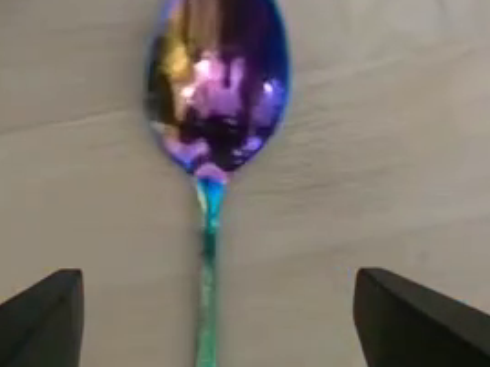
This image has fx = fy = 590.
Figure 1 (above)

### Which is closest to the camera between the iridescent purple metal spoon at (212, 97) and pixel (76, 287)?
pixel (76, 287)

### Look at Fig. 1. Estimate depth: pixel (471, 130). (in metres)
0.171

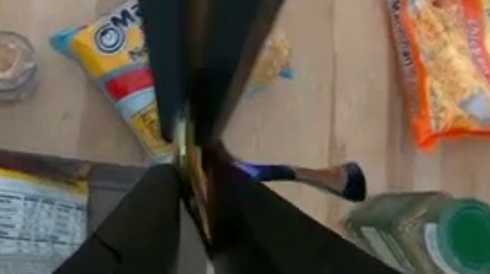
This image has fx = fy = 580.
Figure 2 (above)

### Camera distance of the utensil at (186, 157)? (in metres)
0.106

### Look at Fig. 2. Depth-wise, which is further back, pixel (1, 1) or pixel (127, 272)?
pixel (1, 1)

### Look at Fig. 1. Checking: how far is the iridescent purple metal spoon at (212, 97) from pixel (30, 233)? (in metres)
0.062

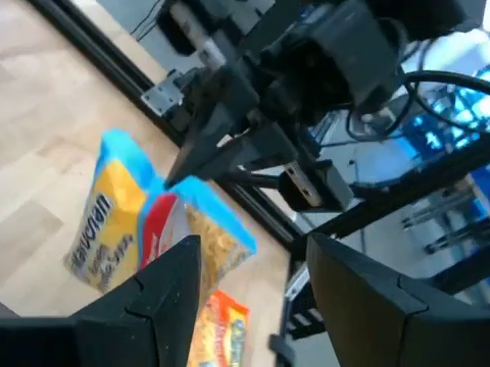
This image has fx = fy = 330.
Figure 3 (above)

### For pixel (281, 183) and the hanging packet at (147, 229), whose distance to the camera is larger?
pixel (281, 183)

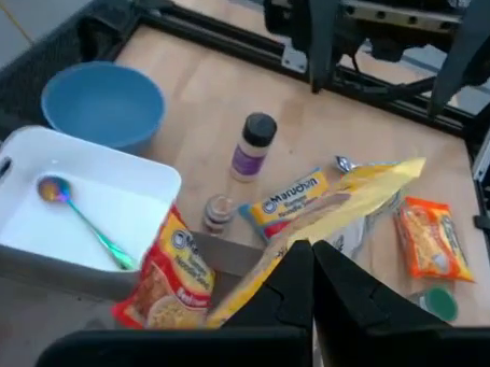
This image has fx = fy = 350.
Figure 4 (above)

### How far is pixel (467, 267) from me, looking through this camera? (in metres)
0.514

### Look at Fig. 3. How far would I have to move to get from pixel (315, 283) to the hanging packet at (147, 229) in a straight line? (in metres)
0.117

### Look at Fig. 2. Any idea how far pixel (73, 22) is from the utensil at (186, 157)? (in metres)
0.330

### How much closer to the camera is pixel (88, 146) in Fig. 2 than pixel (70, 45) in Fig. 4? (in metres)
0.587

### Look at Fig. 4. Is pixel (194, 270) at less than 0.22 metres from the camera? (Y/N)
N

